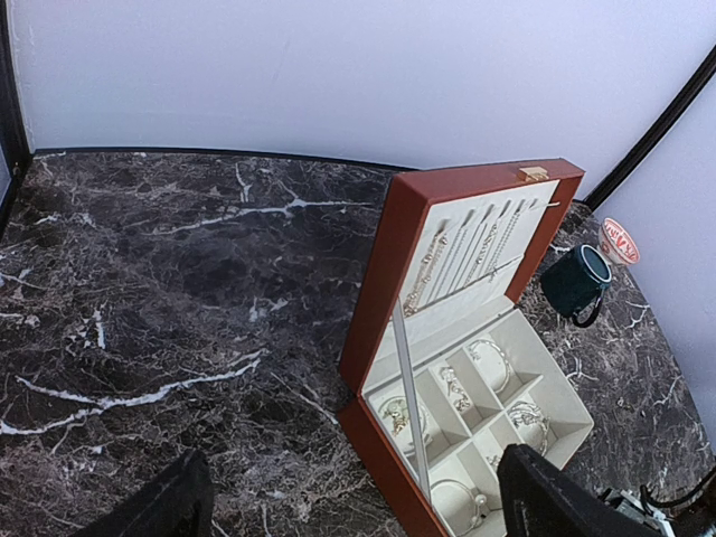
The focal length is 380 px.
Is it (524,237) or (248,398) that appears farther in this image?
(524,237)

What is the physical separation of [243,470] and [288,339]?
0.130m

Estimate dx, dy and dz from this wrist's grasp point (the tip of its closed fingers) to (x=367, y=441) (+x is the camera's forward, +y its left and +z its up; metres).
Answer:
(0.198, -0.013, -0.084)

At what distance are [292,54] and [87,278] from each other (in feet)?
1.104

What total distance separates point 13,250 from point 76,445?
0.709 ft

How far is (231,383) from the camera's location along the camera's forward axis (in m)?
0.311

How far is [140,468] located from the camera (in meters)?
0.241

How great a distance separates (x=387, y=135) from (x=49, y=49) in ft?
1.573

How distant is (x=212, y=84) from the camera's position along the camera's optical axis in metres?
0.408

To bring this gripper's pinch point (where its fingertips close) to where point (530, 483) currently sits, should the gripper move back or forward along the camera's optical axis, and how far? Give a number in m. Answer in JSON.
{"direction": "back", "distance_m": 0.019}

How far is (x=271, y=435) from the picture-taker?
0.974 feet

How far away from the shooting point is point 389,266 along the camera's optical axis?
0.709 ft

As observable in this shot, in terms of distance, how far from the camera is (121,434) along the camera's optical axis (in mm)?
250

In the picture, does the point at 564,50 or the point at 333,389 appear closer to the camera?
the point at 333,389

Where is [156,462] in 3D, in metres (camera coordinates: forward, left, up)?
(0.249, 0.151, -0.150)

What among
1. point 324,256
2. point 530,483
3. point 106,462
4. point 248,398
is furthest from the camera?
point 324,256

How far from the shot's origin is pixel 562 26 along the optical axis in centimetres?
43.6

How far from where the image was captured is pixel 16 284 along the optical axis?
276mm

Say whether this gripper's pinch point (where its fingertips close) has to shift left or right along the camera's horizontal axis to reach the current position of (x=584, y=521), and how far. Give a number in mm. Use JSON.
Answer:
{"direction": "right", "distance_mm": 42}

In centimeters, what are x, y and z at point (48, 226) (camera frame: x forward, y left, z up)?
(32.3, 32.1, 4.7)

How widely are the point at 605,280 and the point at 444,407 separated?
1.096 ft

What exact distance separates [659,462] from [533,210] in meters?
0.498

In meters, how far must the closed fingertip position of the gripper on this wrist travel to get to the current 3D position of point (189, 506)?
0.045

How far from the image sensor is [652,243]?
722mm

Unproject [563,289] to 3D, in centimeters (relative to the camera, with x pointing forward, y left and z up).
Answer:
(51.0, -32.0, -2.8)

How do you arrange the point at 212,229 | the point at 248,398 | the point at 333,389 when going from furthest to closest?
the point at 212,229 → the point at 333,389 → the point at 248,398

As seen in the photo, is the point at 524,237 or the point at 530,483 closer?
the point at 530,483
